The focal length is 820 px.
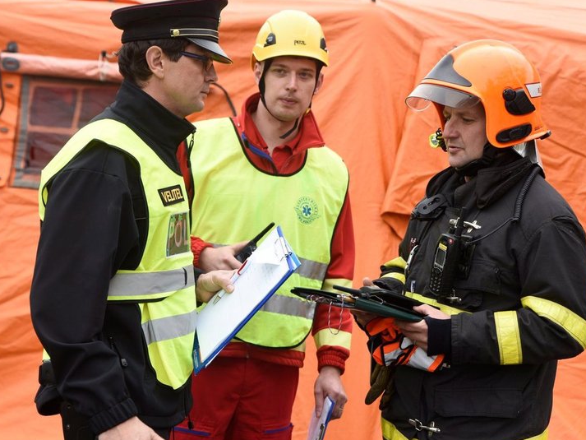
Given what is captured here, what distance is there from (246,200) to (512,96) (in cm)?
106

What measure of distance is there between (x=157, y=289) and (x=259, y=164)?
1.09 meters

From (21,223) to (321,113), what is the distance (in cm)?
170

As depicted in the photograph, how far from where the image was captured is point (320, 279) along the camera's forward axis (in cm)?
325

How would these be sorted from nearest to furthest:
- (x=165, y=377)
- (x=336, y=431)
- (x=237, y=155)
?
(x=165, y=377), (x=237, y=155), (x=336, y=431)

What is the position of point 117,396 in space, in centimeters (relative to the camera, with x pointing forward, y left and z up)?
(197, 42, -42)

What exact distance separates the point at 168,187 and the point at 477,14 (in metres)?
2.92

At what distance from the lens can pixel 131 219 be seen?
6.75 feet

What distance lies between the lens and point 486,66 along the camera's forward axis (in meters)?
2.61

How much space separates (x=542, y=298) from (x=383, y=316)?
1.50 ft

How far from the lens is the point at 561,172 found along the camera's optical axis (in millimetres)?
4484

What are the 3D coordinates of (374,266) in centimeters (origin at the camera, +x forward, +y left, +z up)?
(437, -43, -24)

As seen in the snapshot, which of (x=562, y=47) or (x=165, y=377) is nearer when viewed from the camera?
(x=165, y=377)

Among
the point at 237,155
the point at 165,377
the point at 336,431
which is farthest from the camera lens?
the point at 336,431

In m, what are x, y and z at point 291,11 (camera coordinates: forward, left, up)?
(3.35, 0.01, 0.84)

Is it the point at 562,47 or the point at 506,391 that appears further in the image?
the point at 562,47

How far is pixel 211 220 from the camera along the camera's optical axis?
310 centimetres

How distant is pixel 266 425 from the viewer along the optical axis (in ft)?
10.4

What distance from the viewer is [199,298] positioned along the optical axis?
2.65m

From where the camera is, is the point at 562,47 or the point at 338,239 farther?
the point at 562,47

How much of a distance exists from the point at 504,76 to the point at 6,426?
3141mm

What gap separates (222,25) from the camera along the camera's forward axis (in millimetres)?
4361

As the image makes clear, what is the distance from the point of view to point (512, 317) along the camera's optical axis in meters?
2.39
